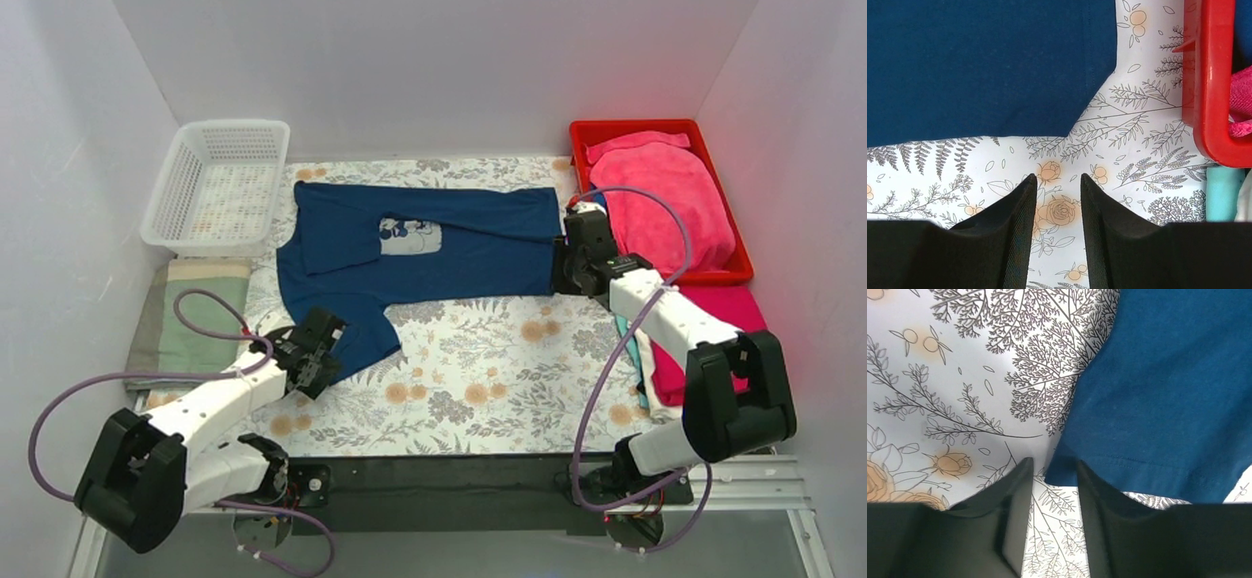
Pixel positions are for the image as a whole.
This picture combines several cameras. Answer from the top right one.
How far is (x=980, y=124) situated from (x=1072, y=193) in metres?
0.10

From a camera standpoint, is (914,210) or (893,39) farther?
(914,210)

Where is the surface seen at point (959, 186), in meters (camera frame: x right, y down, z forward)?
(-0.094, 0.040, 0.236)

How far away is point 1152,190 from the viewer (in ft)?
0.73

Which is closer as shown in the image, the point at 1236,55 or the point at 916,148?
the point at 1236,55

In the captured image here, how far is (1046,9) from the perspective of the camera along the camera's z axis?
20.2 centimetres

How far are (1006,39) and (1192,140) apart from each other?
0.585 ft

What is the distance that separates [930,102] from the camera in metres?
0.22

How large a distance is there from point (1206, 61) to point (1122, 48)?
8.6 centimetres

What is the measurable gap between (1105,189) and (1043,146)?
0.07m

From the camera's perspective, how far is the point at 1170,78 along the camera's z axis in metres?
0.20

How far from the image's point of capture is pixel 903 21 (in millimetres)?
212

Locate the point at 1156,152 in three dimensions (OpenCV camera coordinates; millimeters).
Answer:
(84, 8, 216)

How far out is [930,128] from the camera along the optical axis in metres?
0.23

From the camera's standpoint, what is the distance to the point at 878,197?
0.801 ft

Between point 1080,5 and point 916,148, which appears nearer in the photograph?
point 1080,5

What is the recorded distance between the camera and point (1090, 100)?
0.21 m
